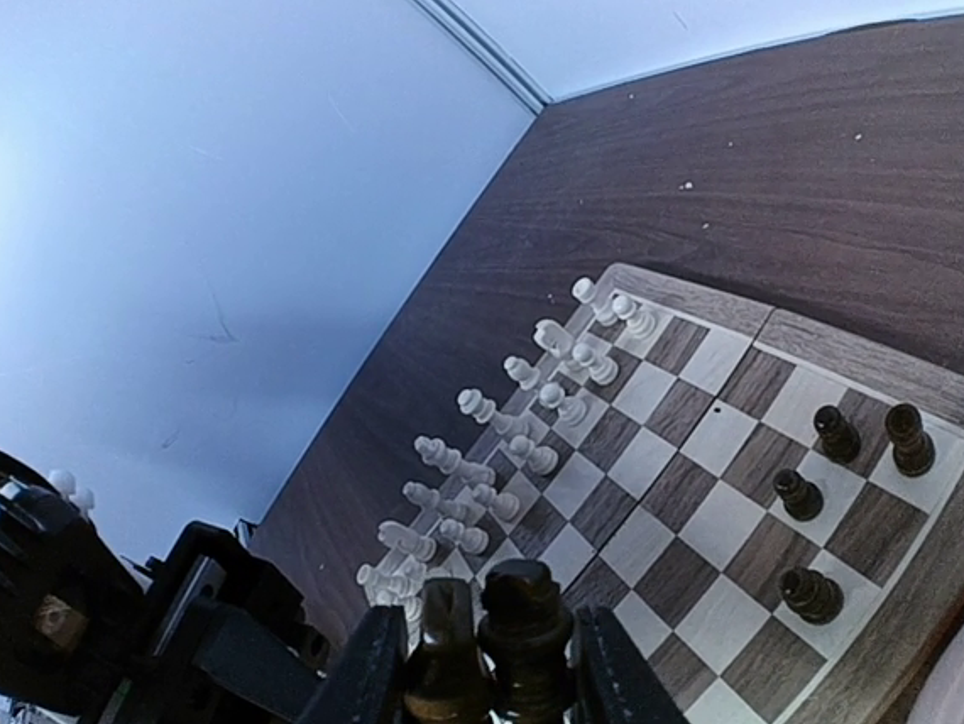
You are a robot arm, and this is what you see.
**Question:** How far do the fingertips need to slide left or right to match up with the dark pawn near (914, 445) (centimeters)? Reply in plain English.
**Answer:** The left-right offset of the dark pawn near (914, 445) with respect to the end effector is 14.6 cm right.

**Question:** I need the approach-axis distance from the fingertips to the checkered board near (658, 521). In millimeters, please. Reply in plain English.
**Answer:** Along the gripper's pointing direction, the checkered board near (658, 521) lies ahead of the fingertips by 122 mm.

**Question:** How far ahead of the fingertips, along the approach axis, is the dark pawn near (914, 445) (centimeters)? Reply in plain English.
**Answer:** Measured along the approach axis, the fingertips are short of the dark pawn near (914, 445) by 6.4 cm.

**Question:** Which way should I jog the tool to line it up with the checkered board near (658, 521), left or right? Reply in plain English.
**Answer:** The checkered board near (658, 521) is positioned to the gripper's right.

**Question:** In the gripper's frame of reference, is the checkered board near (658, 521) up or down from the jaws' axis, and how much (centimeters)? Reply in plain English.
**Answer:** The TCP, moving up or down in gripper coordinates to center on the checkered board near (658, 521), needs to go 8.7 cm down.

